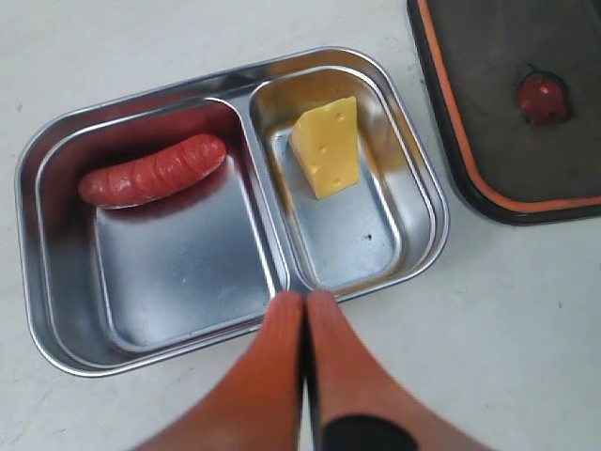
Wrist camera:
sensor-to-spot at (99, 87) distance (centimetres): 34.8
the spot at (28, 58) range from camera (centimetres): 35.9
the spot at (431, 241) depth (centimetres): 25.2
